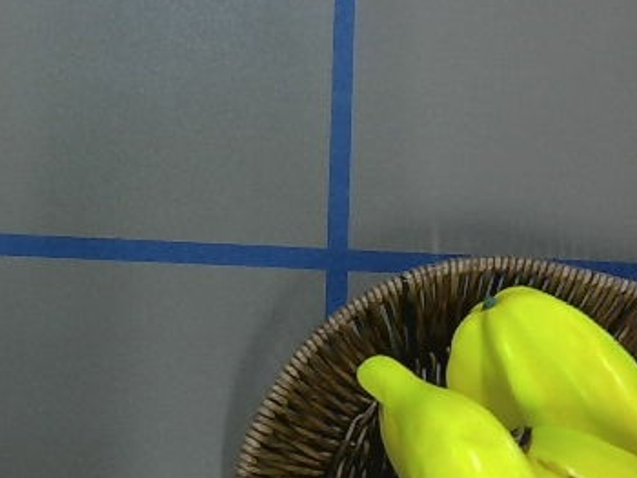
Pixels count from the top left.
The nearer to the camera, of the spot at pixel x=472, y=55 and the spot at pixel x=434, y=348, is the spot at pixel x=434, y=348.
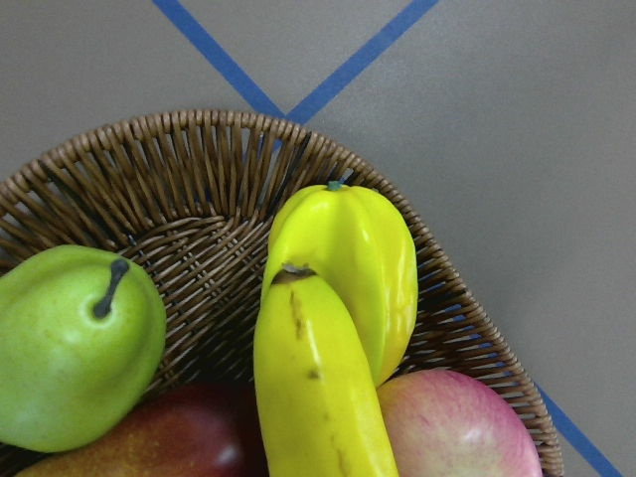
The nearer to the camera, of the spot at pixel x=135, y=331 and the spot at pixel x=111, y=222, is the spot at pixel x=135, y=331.
